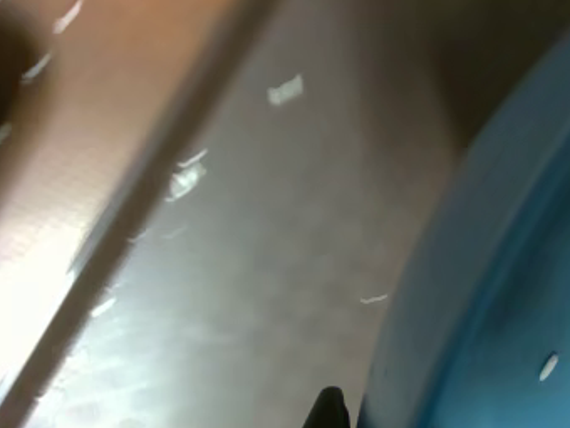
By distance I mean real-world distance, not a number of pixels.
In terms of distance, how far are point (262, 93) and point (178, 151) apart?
0.138 ft

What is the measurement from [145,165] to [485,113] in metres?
0.148

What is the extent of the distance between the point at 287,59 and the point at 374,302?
0.372 feet

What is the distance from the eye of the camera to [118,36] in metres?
0.225

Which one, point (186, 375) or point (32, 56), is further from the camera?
point (186, 375)

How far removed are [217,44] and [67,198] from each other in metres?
0.087

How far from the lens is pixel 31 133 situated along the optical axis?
228 millimetres

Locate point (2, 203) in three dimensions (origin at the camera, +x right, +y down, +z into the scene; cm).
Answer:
(-11.1, -0.4, 23.1)

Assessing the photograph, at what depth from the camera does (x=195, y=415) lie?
25.0 cm

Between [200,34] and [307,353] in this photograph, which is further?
[307,353]

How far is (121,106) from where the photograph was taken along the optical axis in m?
0.229

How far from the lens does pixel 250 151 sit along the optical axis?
0.767 feet

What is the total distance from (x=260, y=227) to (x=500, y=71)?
0.416 feet

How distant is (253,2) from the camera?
0.225m

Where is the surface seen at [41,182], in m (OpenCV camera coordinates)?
(-0.096, -0.012, 0.231)

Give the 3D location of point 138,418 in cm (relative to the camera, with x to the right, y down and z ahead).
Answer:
(-6.4, 9.1, 24.8)

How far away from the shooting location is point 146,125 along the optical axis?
23.0cm

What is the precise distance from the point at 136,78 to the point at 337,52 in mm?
82

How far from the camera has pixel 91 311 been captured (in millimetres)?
240

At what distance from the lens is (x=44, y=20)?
0.223 meters
